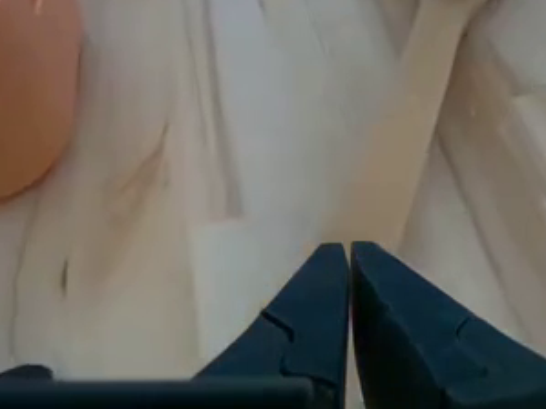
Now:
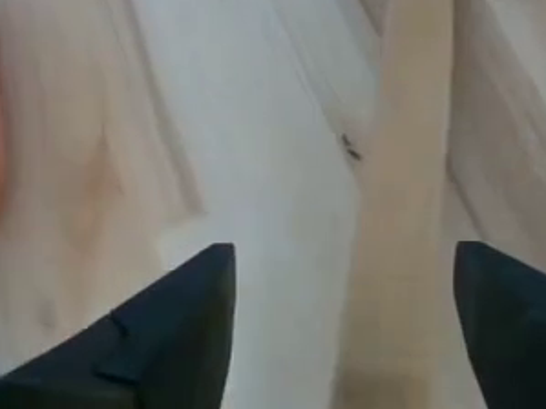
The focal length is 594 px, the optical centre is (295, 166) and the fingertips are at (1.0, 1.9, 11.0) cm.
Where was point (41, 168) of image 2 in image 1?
[95, 156]
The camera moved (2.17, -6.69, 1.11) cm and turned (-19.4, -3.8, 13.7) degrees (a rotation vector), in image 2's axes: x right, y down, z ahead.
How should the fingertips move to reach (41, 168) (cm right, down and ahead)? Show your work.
Match in image 1: (95, 156)
Lens distortion: small
Without the rotation = (95, 156) rotated by (19.4, 3.8, -13.7) degrees = (108, -4)
Parallax in y = -4 - 168 = -172 px
Pixels from centre = -4 - 166 = -170 px
Depth = (focal length × move down - pixels from centre × move ahead) / parallax = (594 × (-6.69) - (-170) × 1.11) / (-172) = (-3973.86 - (-188.7)) / (-172) = -3785.16 / (-172) = 22.0 cm
Right of the camera = (x - centre x) × depth / focal length = (41 - 295) × 22.0 / 594 = -9.4 cm
Down from the camera = (y - centre y) × depth / focal length = (168 - 166) × 22.0 / 594 = 0.1 cm
Offset = (right, down, depth) - fingertips = (-9.4, 0.1, 22.0) - (1.0, 1.9, 11.0) = (-10.4, -1.8, 11.0) cm
Would the fingertips close on that exact spot? no
